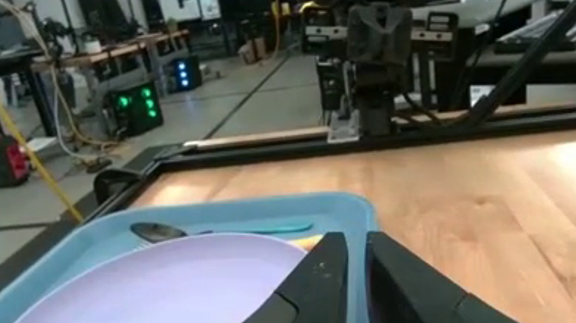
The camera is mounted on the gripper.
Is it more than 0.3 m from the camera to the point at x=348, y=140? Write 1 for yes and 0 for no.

1

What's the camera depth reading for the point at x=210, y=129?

4.593 m

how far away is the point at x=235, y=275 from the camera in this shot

0.441 m

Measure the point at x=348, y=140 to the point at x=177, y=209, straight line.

0.298 m

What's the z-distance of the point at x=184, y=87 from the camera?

6.617 m

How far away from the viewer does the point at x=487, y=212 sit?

0.493 m

